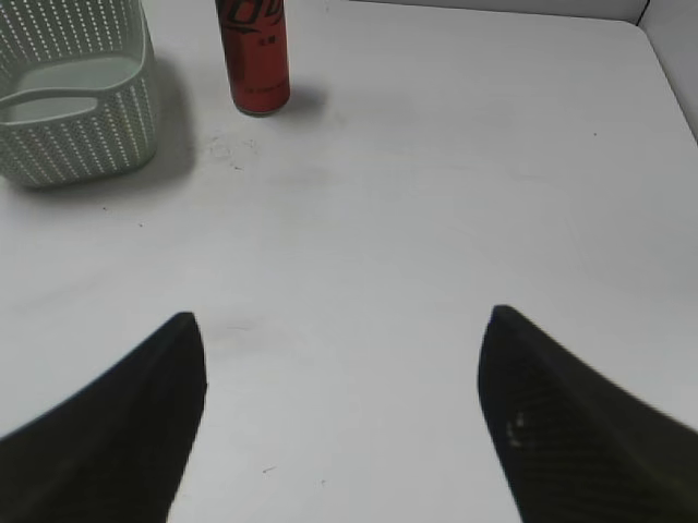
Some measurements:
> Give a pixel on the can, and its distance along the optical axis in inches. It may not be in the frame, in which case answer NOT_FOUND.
<254, 55>, 19 inches
